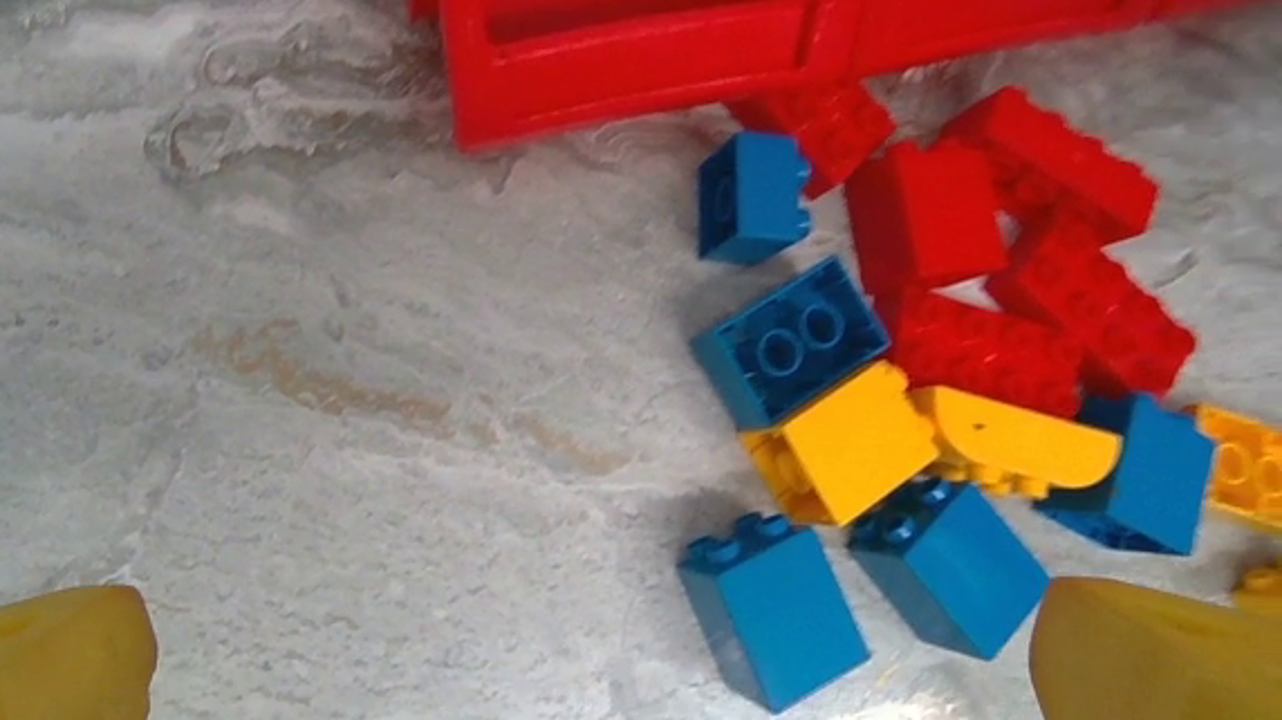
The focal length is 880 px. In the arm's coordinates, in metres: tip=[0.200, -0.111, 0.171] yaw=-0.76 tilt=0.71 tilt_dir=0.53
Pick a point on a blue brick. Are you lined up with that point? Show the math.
Blue brick: at (805, 335)
Spot straight below the gripper: (456, 556)
Gap right in the picture ≈ 0.096 m
Gap up in the picture ≈ 0.061 m
Picture right, in the arm's axes = (cos(yaw), sin(yaw)) = (cos(-0.76), sin(-0.76)) = (0.725, -0.689)
Picture up, in the arm's axes = (-sin(yaw), cos(yaw)) = (0.689, 0.725)
Move = gap right × picture right + gap up × picture up = 0.096 × (0.725, -0.689) + 0.061 × (0.689, 0.725) = (0.112, -0.022) m
New position = tip + move = (0.200, -0.111) + (0.112, -0.022) = (0.312, -0.133) m
Length of the move = √(0.112² + (-0.022)²) = 0.114 m
Lined up (within 0.02 m)? 0.114 ≥ 0.02, so no
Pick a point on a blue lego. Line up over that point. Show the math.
Blue lego: at (767, 597)
Spot straight below the gripper: (456, 556)
Gap right in the picture ≈ 0.079 m
Gap up in the picture ≈ -0.010 m
Picture right, in the arm's axes = (cos(yaw), sin(yaw)) = (cos(-0.76), sin(-0.76)) = (0.725, -0.689)
Picture up, in the arm's axes = (-sin(yaw), cos(yaw)) = (0.689, 0.725)
Move = gap right × picture right + gap up × picture up = 0.079 × (0.725, -0.689) + (-0.010) × (0.689, 0.725) = (0.050, -0.062) m
New position = tip + move = (0.200, -0.111) + (0.050, -0.062) = (0.250, -0.173) m
Length of the move = √(0.050² + (-0.062)²) = 0.080 m
Lined up to begin with (within 0.02 m)? 0.080 ≥ 0.02, so no
